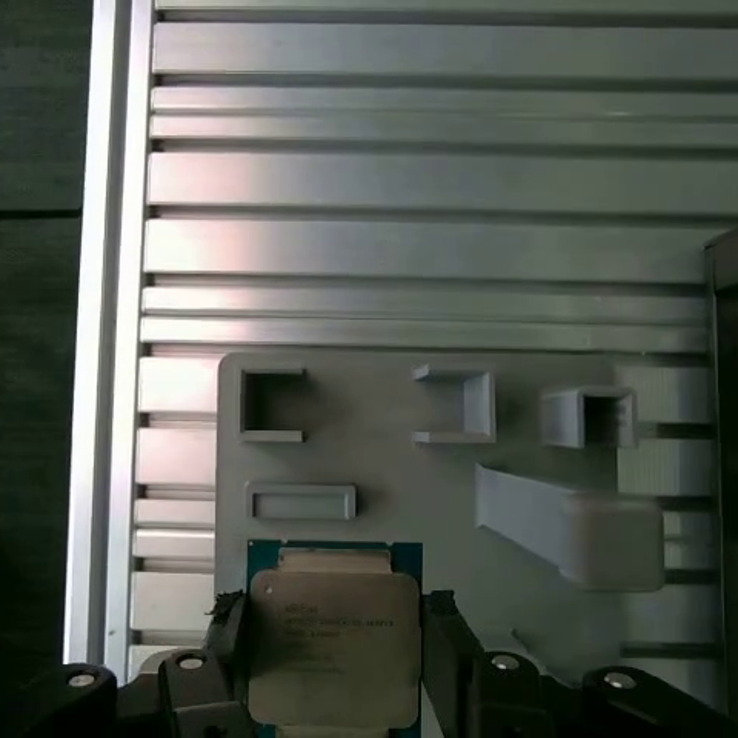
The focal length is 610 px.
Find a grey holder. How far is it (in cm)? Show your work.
Pixel: (601, 538)
Edge pixels: (561, 571), (576, 491)
Apparent size = √((576 − 561)² + (571 − 491)²) = 81 px
Physical size ≈ 2.7 cm
Depth = focal length × physical size / apparent size = 610 × 2.7 / 81 = 20.3 cm
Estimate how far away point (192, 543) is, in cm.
33.7
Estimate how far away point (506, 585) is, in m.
0.326
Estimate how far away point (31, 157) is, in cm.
123.6
